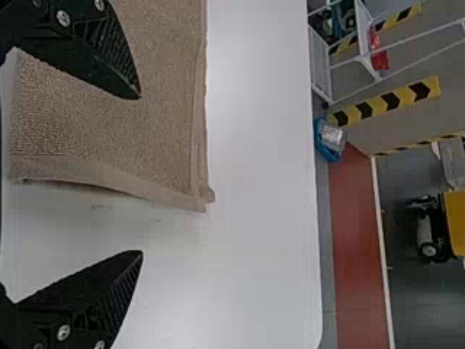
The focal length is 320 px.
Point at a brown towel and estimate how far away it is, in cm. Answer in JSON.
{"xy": [98, 140], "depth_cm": 23.6}
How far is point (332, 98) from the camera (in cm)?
238.7
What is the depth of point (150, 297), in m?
0.26
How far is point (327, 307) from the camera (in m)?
1.90
